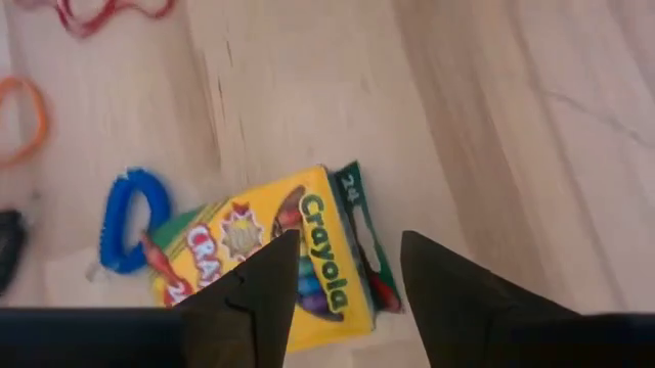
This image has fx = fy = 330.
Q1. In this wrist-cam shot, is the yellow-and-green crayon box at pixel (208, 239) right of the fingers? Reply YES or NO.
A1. NO

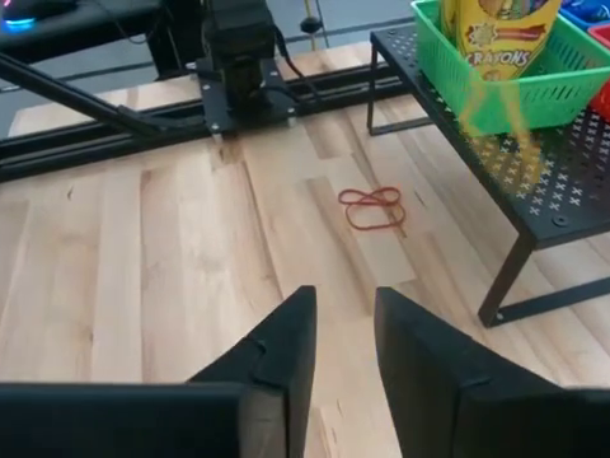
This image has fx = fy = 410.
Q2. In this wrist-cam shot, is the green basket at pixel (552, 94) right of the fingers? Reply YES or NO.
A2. YES

